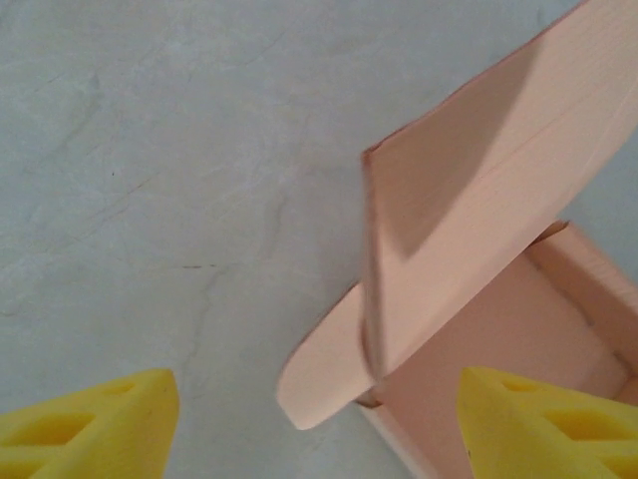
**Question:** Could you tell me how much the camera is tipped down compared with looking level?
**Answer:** 70°

